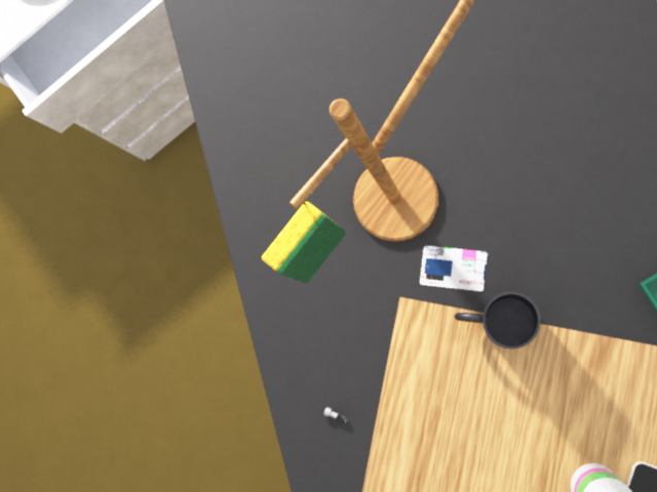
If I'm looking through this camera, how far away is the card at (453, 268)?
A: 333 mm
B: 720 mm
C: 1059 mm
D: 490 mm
C
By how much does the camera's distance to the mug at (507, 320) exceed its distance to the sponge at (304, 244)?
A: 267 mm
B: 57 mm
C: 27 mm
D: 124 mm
A
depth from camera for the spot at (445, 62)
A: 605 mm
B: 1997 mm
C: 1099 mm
C
